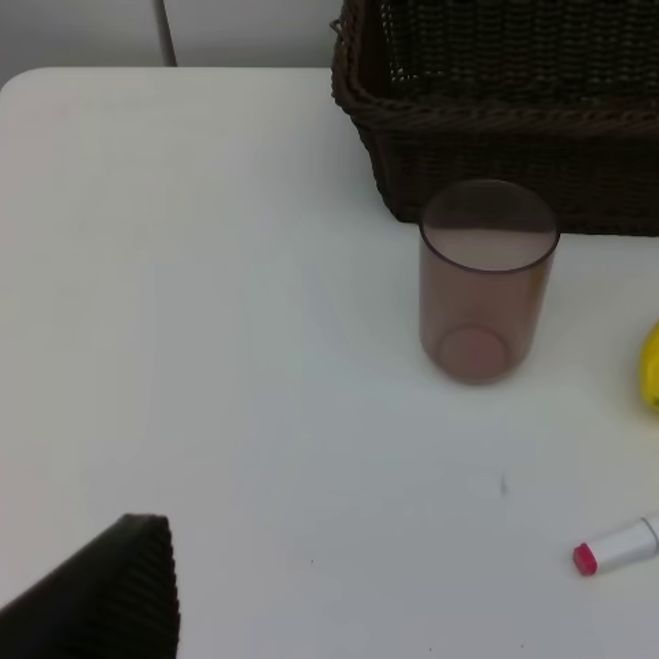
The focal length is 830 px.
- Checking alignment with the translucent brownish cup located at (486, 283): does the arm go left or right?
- Right.
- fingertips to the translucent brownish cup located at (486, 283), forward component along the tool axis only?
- 0.259 m.
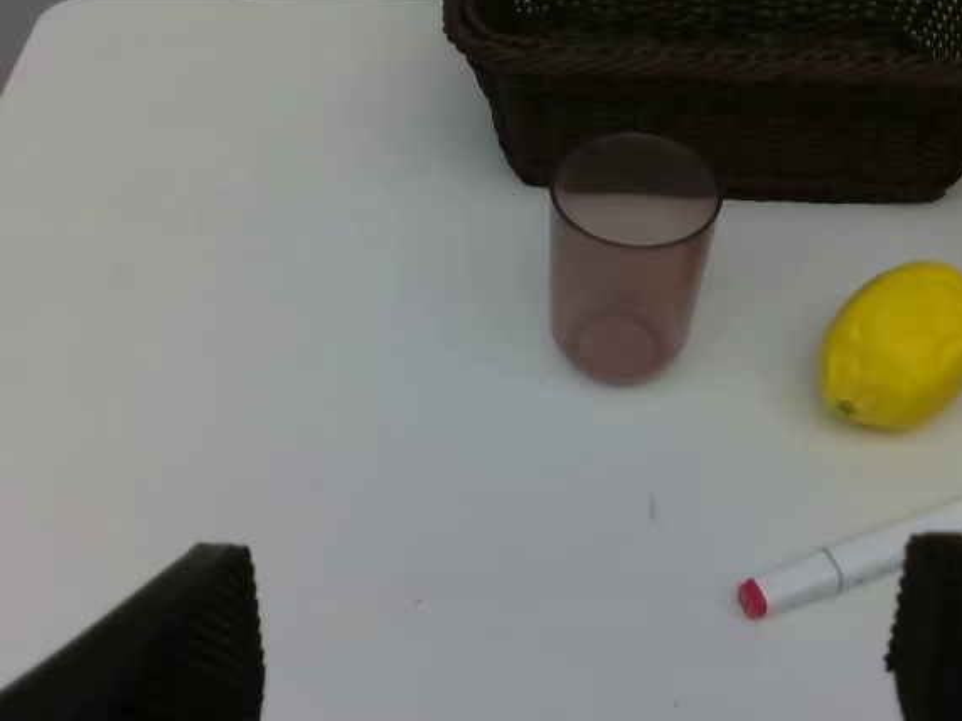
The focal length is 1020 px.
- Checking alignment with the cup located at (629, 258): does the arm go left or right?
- Right.
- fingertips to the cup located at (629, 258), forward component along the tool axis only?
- 0.259 m.
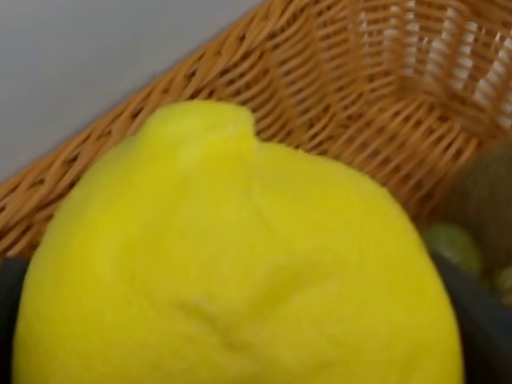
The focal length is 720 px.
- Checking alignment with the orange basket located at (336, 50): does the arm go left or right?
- Right.
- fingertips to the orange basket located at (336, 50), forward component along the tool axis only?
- 0.149 m.
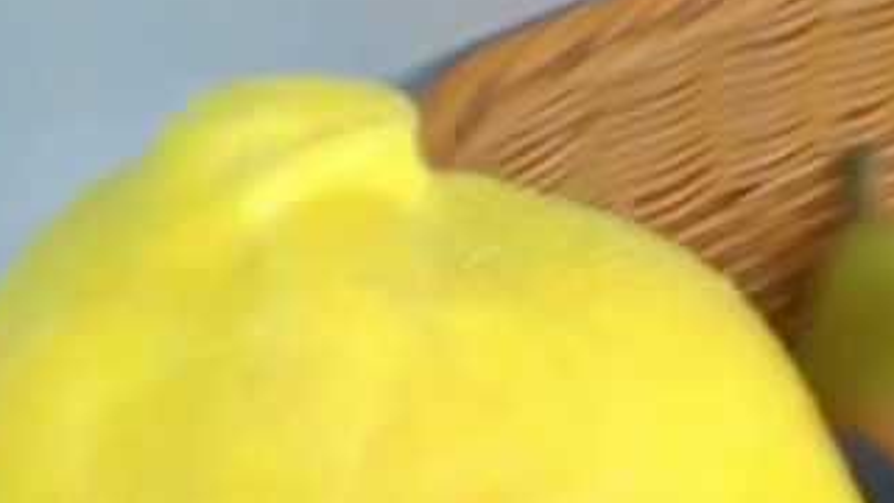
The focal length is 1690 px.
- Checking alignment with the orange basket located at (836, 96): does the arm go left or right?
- Right.
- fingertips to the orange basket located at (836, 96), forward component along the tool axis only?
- 0.212 m.
